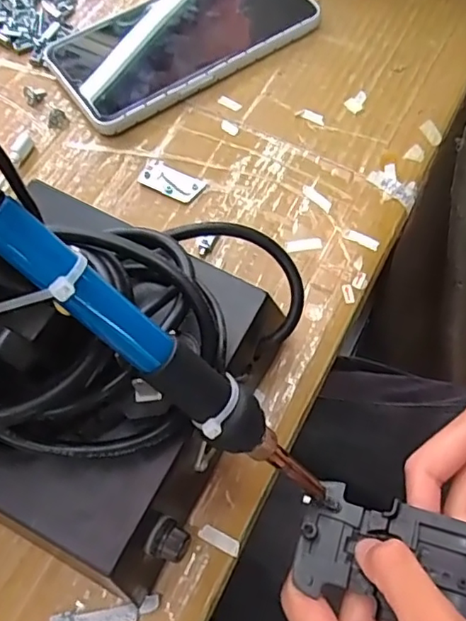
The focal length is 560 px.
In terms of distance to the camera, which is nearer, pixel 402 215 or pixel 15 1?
pixel 402 215

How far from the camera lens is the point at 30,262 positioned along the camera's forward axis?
0.499ft

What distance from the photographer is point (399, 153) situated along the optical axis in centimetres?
32.5

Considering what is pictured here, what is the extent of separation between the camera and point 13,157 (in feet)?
1.065

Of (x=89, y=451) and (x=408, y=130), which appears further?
(x=408, y=130)

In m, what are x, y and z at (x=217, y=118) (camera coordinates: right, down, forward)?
(-0.009, -0.116, 0.336)

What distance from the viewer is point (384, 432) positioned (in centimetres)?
45.2

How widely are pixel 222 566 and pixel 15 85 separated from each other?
303 millimetres

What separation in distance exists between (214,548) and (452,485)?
112 millimetres

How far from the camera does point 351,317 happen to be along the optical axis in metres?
0.291

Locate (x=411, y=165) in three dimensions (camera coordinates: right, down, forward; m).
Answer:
(0.104, -0.084, 0.321)

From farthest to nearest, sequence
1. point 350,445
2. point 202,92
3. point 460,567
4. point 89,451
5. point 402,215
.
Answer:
point 350,445 > point 202,92 > point 402,215 > point 460,567 > point 89,451

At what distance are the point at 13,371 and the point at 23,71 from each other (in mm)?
261

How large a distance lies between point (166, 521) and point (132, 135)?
0.220 meters

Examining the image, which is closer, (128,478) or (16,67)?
(128,478)

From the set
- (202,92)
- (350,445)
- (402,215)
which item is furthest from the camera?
(350,445)

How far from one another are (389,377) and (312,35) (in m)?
0.295

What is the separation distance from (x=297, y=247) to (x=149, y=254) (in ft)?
0.382

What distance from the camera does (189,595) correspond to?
24.0 centimetres

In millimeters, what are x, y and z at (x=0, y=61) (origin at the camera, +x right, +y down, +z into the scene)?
(-149, -160, 361)

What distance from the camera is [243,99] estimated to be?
13.48 inches

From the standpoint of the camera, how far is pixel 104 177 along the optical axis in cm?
32.4

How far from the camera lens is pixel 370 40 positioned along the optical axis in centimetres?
35.6
